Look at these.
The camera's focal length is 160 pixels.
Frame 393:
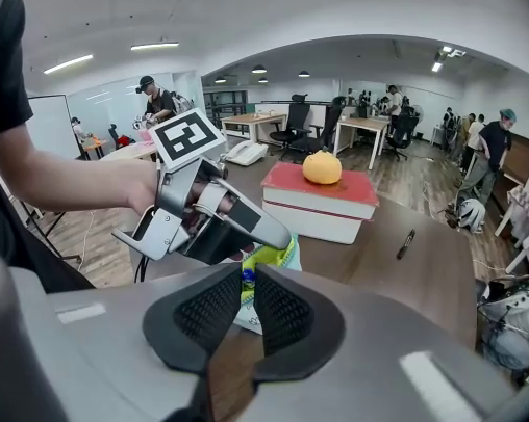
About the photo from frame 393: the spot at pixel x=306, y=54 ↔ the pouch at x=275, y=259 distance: 5.81 m
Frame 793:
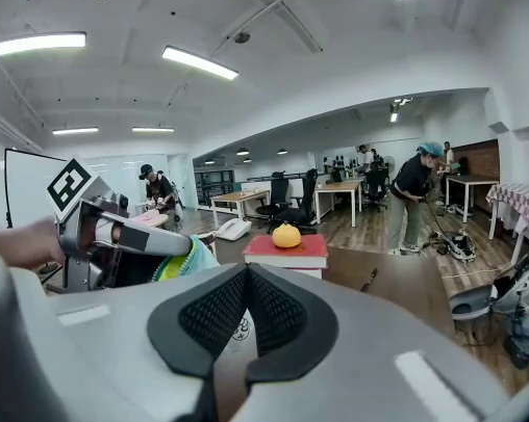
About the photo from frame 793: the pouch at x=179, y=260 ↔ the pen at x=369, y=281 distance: 0.58 m
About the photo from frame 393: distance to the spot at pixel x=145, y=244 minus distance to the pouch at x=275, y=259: -0.05 m
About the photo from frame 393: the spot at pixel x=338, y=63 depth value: 3.25 m
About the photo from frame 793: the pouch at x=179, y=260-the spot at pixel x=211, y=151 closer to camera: The pouch at x=179, y=260
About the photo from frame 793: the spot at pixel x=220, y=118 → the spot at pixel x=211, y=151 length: 1.10 m
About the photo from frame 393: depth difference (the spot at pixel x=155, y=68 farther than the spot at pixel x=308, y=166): 2.34 m
